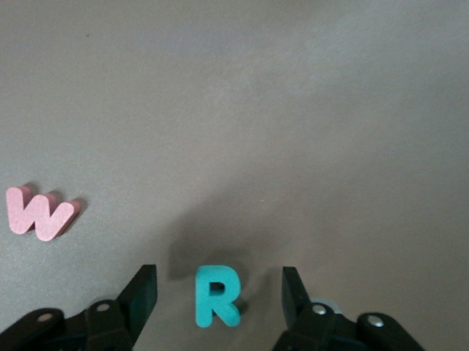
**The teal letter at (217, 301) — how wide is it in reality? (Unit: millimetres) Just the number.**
23

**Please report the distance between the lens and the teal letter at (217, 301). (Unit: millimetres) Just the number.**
159

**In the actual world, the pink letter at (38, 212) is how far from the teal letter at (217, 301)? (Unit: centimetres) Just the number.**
11.0

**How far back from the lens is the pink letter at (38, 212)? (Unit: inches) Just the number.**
6.0

